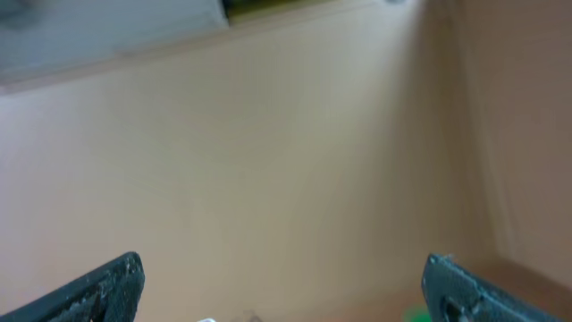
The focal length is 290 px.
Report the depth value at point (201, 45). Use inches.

27.9 inches

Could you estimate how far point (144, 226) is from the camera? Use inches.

28.5 inches

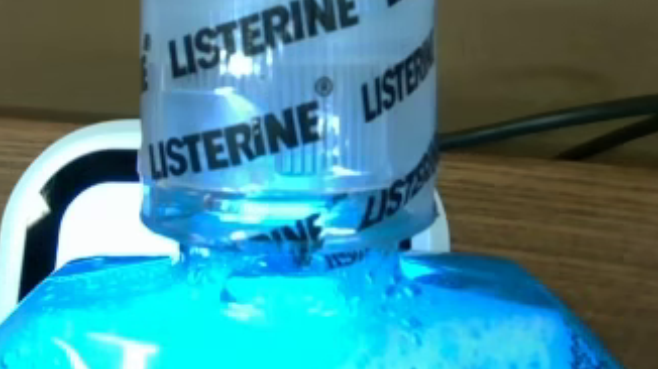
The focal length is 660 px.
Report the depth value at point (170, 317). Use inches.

2.5 inches

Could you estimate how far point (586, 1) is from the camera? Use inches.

7.6 inches

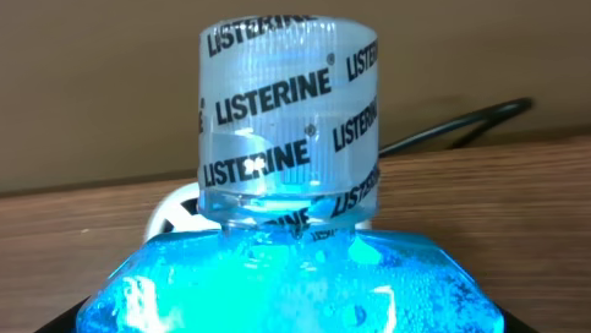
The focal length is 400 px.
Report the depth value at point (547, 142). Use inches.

9.2 inches

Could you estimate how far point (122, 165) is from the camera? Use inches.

11.7 inches

